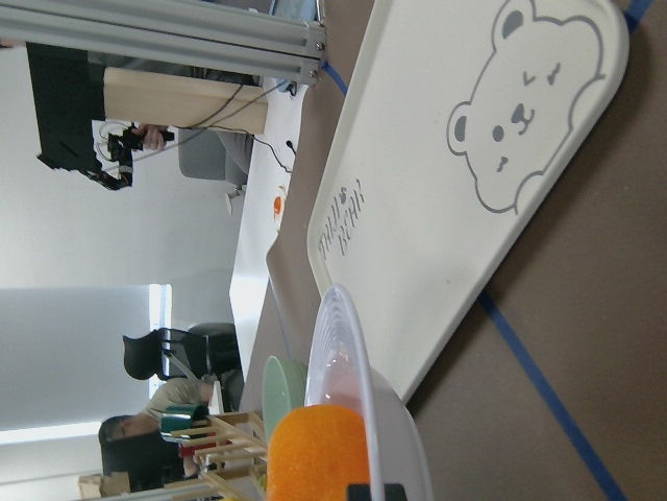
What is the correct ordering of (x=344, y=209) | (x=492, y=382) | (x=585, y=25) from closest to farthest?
(x=585, y=25), (x=492, y=382), (x=344, y=209)

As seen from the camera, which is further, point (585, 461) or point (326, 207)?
point (326, 207)

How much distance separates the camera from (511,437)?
1.024 ft

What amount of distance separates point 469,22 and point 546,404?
26.0cm

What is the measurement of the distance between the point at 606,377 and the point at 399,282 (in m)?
0.215

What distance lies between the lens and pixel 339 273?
577mm

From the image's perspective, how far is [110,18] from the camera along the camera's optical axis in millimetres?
519

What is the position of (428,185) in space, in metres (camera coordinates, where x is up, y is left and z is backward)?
(0.052, -0.077, -0.390)

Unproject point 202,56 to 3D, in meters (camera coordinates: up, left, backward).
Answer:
(0.226, 0.154, -0.565)

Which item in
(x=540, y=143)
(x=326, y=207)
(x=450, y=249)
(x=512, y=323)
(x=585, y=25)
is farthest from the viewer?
(x=326, y=207)

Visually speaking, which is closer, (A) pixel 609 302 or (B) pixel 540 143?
(A) pixel 609 302

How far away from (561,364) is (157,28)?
52.2 cm

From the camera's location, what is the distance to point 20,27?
0.503 m

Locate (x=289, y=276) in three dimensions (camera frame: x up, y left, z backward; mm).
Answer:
(-48, 78, -847)

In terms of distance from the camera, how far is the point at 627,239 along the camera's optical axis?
0.228 meters

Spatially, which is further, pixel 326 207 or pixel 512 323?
pixel 326 207

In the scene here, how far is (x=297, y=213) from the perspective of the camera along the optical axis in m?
0.782

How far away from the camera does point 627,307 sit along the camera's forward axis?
230mm

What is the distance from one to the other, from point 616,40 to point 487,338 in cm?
19.2

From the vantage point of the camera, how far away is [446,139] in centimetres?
36.6

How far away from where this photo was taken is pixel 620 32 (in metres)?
0.226

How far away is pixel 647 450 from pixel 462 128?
226mm

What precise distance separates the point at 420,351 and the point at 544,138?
0.673ft
